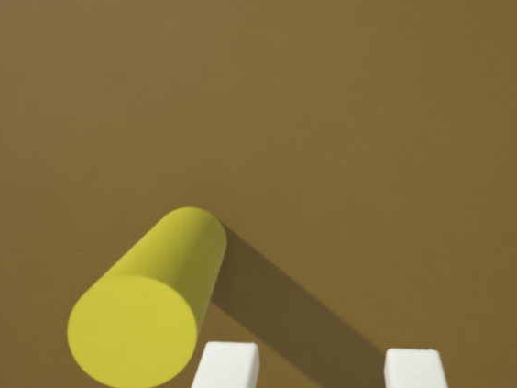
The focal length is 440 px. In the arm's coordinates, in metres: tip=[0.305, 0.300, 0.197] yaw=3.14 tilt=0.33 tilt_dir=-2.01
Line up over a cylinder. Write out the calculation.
Cylinder: pixel (149, 304)
Going straight down, the gripper lands at: (296, 242)
Gap right in the image ~ -0.045 m
Gap up in the image ~ 0.009 m (measured in the arm's xy plane; from this camera angle, the point appears below the landing spot)
Image right, in the arm's axes = (cos(yaw), sin(yaw)) = (cos(3.14), sin(3.14)) = (-1.000, 0.002)
Image up, in the arm's axes = (-sin(yaw), cos(yaw)) = (-0.002, -1.000)
Move = gap right * image right + gap up * image up = -0.045 * (-1.000, 0.002) + 0.009 * (-0.002, -1.000) = (0.045, -0.009) m
Target = tip + move = (0.305, 0.300) + (0.045, -0.009) = (0.350, 0.291) m
Distance to move = sqrt(0.045**2 + (-0.009)**2) = 0.046 m
Already lined up (within 0.02 m)? 0.046 >= 0.02, so no
